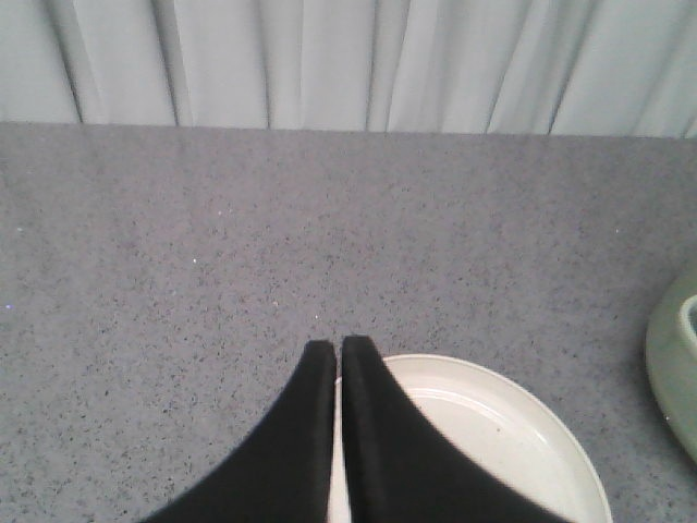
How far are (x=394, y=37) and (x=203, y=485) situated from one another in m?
0.634

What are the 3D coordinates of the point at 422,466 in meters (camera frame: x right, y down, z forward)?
(0.011, 0.029, 0.070)

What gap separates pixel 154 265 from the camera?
0.507 metres

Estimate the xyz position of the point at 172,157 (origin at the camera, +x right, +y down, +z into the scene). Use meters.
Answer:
(-0.194, -0.096, 0.645)

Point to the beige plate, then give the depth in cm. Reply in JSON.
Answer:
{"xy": [524, 436], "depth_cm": 37.0}

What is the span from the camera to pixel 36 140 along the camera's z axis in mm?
666

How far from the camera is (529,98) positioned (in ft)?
2.205

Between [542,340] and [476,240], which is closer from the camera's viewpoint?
[542,340]

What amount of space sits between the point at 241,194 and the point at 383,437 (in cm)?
53.3

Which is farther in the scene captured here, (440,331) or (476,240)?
(476,240)

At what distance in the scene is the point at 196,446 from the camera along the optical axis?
375mm

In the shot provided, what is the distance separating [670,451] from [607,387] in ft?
0.190

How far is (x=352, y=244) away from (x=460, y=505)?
1.557ft

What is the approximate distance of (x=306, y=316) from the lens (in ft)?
1.516

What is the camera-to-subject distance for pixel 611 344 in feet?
1.467

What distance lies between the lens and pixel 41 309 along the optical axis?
1.521 ft

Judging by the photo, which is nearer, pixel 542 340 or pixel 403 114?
pixel 542 340

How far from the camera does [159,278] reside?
0.494 metres
